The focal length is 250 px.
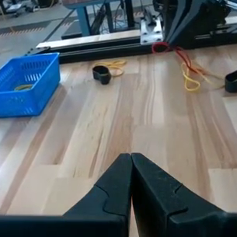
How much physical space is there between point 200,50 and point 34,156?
39.9 cm

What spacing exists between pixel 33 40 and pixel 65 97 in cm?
357.9

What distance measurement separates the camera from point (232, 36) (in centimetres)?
52.8

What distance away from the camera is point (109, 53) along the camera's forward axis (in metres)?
0.581

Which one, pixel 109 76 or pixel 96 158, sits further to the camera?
pixel 109 76

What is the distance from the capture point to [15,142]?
1.236ft

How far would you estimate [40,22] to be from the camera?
4.474m

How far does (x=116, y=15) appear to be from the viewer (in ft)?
8.954

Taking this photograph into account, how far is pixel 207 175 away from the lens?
273mm

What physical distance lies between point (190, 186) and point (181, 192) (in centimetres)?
21.1

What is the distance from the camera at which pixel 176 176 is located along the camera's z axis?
0.918 feet

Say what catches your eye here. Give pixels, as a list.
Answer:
- red strand [188,63]
- black band [235,78]

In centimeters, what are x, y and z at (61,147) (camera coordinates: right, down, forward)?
(-8.0, 4.0, 35.1)

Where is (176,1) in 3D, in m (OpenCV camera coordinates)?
(0.112, -0.224, 0.488)

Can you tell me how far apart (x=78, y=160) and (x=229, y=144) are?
18.7 cm

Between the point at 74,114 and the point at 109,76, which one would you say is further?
the point at 109,76

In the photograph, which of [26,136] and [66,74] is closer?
[26,136]

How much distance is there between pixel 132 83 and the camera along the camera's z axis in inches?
18.48
